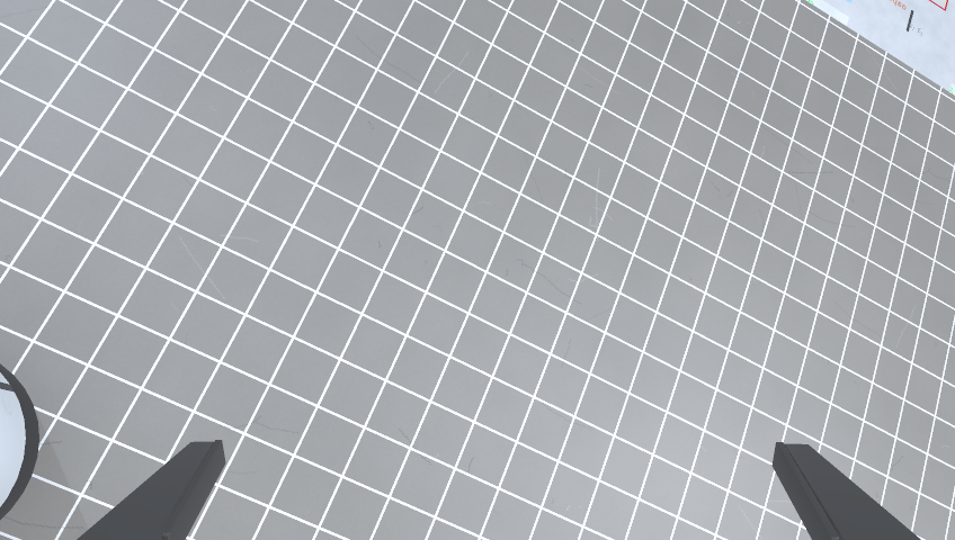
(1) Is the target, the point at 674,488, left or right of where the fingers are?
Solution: Right.
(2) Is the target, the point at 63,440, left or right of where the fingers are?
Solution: Left.
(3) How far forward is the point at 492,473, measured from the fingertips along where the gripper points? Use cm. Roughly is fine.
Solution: 8 cm.
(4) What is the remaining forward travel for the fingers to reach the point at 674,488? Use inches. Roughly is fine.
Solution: 4 in.
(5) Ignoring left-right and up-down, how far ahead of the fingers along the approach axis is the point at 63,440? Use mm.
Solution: 56 mm.
